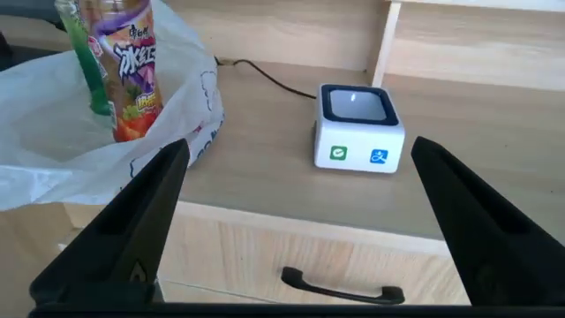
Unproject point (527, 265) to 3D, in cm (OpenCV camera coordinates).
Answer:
(5.7, 2.4, 6.7)

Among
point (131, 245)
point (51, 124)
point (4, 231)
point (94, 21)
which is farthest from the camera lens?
point (4, 231)

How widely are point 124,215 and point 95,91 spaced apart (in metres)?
0.279

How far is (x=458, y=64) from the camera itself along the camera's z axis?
0.562m

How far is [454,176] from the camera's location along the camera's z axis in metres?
0.098

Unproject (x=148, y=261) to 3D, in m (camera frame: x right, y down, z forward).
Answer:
(-0.039, 0.029, 0.082)

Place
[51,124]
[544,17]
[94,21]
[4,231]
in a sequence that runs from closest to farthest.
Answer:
[94,21] < [51,124] < [544,17] < [4,231]

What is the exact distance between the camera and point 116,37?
0.206 meters

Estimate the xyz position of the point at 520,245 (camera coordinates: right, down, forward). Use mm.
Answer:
(59, 21, 72)

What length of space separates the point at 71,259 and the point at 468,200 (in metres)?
0.108

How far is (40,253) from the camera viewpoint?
0.985 metres

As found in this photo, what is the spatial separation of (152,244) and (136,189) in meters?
0.018

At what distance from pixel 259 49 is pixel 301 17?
0.348 ft

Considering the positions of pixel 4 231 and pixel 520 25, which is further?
pixel 4 231

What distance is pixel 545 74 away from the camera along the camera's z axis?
558mm

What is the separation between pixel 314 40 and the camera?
57.1 centimetres

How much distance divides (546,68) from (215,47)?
65.3 centimetres

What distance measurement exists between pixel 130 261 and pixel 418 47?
61.3cm

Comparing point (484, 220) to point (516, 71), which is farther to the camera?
point (516, 71)

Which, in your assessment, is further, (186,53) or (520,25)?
(520,25)

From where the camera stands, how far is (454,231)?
0.311 feet

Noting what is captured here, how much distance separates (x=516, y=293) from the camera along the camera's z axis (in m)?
0.069

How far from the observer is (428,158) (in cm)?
11.4
